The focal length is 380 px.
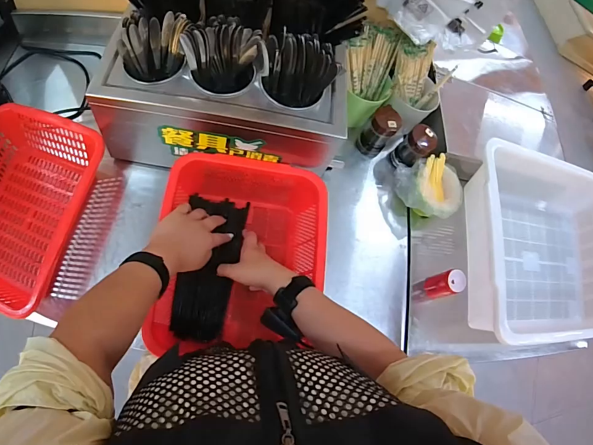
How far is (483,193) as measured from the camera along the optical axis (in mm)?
713

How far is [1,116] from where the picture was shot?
55.1 centimetres

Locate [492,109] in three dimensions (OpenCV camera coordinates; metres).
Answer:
(2.849, -1.534, 4.743)

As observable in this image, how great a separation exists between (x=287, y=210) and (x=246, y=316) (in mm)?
207

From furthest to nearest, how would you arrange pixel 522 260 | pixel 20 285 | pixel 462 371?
pixel 522 260 > pixel 20 285 > pixel 462 371

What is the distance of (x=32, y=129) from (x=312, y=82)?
0.53 metres

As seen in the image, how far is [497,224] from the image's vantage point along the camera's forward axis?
0.65m

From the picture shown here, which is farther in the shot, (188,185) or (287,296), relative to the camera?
(188,185)

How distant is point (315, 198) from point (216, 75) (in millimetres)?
262

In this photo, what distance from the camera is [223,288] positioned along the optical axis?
2.117 feet

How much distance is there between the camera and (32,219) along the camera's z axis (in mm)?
600

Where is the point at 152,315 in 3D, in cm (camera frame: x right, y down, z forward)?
(-21.2, 14.3, 52.9)

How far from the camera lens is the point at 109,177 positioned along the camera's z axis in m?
0.72

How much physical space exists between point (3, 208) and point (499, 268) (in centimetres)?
95.8

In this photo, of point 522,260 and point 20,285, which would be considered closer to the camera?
point 20,285

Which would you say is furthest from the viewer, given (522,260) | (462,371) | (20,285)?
(522,260)

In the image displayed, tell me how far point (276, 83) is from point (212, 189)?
0.738 ft

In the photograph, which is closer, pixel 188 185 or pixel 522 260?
pixel 188 185

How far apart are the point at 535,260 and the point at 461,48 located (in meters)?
0.58

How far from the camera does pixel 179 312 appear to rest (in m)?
0.61

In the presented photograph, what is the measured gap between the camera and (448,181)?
2.517ft

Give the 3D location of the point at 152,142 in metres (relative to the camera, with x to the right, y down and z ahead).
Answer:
(-0.271, -0.148, 0.668)

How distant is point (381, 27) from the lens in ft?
2.22
